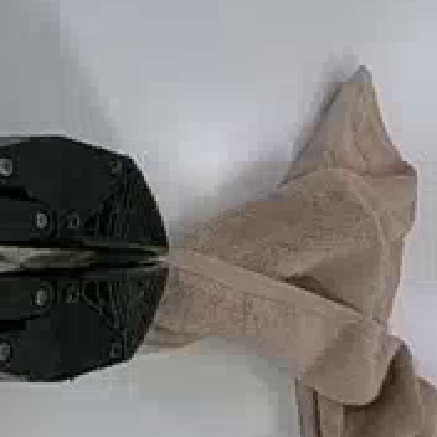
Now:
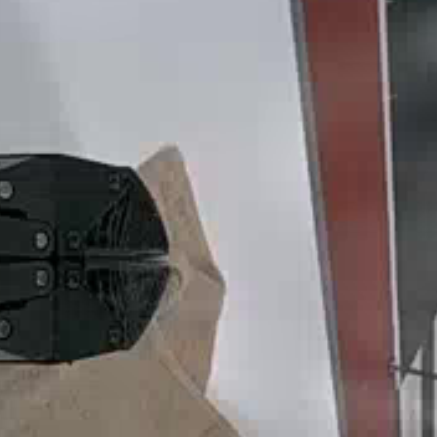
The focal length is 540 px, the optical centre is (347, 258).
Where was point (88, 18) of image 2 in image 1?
out of view
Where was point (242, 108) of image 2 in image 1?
out of view
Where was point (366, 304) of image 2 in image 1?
out of view
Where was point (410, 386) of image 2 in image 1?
out of view
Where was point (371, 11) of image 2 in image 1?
out of view
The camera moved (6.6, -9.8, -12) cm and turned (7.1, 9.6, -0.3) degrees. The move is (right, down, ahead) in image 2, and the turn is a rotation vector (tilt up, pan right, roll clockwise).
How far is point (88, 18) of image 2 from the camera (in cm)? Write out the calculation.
In image 1: out of view, so can't triangulate
Estimated depth ≈ 35.0 cm
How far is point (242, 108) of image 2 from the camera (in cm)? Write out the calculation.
In image 1: out of view, so can't triangulate
Estimated depth ≈ 51.2 cm
